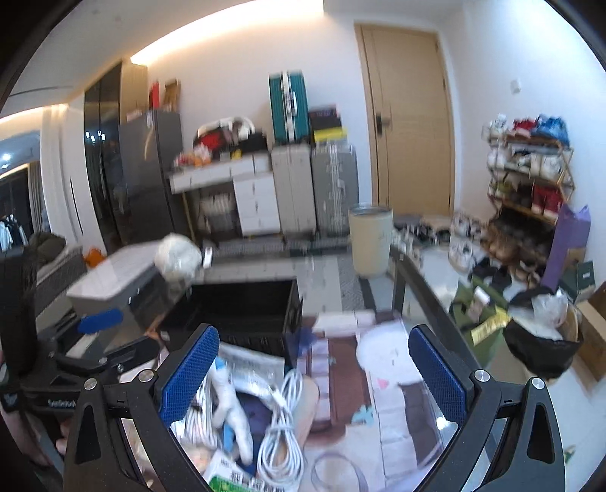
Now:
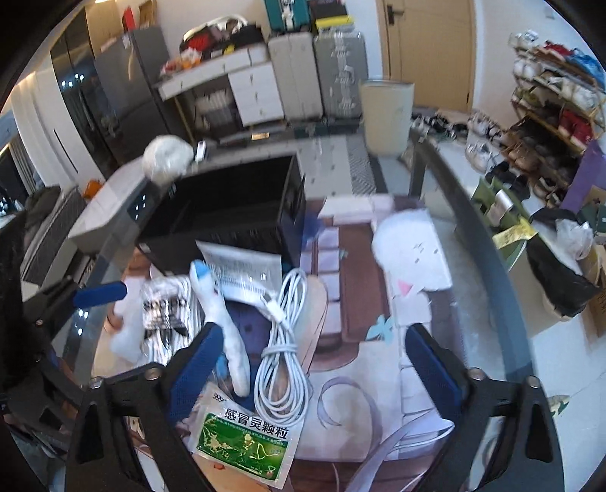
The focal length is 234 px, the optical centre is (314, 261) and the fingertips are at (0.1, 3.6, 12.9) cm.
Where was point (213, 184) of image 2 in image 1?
[224, 294]
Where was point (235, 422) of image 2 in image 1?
[238, 484]
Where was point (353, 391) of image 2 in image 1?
[341, 461]
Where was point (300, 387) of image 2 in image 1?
[297, 457]
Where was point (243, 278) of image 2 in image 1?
[250, 375]
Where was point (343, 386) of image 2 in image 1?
[333, 458]
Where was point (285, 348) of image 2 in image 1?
[285, 427]
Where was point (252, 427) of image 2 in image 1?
[254, 488]
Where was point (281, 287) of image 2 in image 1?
[283, 383]
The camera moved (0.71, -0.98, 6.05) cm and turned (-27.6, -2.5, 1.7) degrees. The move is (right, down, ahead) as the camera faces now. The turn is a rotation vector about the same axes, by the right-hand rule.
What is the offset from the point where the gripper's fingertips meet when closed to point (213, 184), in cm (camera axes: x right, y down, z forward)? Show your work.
Same point in image 1: (224, 294)
Lens distortion: too large to triangulate
Estimated depth ≈ 27.1 cm
Right of the camera ≈ -13.2 cm
Down from the camera ≈ -10.0 cm
From the fingertips = (right, down, depth) − fingertips = (-13.2, -10.0, 27.1) − (0.1, 3.6, 12.9) = (-13.3, -13.6, 14.2) cm
Between the fingers? no
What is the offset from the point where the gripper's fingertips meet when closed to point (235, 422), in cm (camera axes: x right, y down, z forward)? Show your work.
Same point in image 1: (238, 484)
Lens distortion: too large to triangulate
Estimated depth ≈ 14.2 cm
Right of the camera ≈ -6.2 cm
Down from the camera ≈ 12.5 cm
From the fingertips = (right, down, depth) − fingertips = (-6.2, 12.5, 14.2) − (0.1, 3.6, 12.9) = (-6.3, 8.9, 1.3) cm
Between the fingers? no
